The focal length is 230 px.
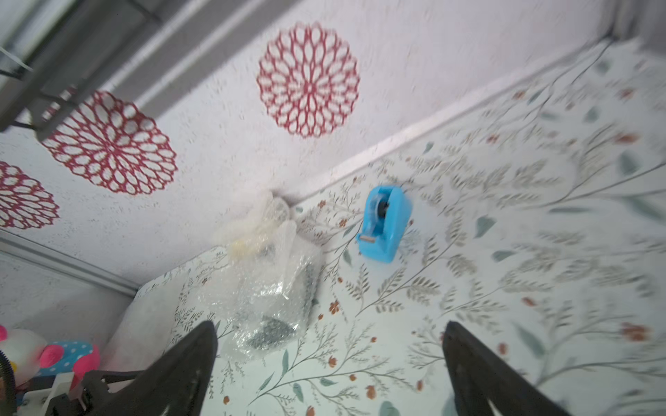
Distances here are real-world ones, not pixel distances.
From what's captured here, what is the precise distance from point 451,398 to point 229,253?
0.39 meters

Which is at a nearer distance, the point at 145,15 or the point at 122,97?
the point at 145,15

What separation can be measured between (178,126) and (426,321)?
1.585ft

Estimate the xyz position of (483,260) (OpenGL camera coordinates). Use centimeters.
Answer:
(17.6, -6.1, -26.7)

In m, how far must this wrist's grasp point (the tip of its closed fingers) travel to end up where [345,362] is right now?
0.23

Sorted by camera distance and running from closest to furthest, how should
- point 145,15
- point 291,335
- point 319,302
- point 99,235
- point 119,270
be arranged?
1. point 145,15
2. point 291,335
3. point 319,302
4. point 99,235
5. point 119,270

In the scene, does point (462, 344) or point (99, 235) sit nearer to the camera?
point (462, 344)

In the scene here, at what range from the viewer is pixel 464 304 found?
25.3cm

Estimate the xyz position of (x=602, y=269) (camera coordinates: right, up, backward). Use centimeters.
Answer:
(25.1, -5.6, -21.3)

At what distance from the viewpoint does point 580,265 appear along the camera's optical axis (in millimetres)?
223

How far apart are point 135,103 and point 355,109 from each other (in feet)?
1.22

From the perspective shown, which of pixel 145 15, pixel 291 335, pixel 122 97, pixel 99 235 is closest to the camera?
pixel 145 15

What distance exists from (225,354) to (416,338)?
31.3cm

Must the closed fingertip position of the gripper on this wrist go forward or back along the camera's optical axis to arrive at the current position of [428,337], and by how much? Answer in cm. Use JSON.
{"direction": "forward", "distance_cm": 15.8}

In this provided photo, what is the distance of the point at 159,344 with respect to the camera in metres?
0.48

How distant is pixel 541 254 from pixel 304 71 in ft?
1.29

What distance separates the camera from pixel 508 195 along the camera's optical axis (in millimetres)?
293

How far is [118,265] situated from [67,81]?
555 millimetres

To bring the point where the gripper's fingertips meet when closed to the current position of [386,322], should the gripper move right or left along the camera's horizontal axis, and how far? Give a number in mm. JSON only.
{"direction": "right", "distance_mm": 68}

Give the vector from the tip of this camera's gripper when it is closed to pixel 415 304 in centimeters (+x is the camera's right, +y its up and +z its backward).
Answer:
(10.1, -6.1, -18.3)

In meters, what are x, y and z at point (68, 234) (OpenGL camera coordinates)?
(-0.621, -0.068, -0.551)

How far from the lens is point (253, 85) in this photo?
0.39 m

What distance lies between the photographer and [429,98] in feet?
1.41

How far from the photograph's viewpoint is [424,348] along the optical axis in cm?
24.9

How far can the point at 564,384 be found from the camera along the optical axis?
0.616 ft

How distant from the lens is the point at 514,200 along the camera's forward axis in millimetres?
287

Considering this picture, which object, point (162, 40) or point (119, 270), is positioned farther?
point (119, 270)
